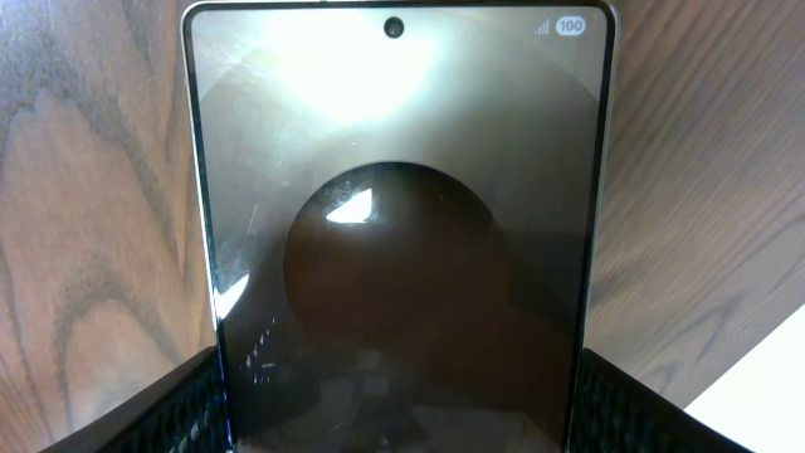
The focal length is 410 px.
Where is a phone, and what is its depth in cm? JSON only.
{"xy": [400, 118], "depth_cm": 8.0}
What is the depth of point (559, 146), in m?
0.08
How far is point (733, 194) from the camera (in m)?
0.27
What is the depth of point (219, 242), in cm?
8.5
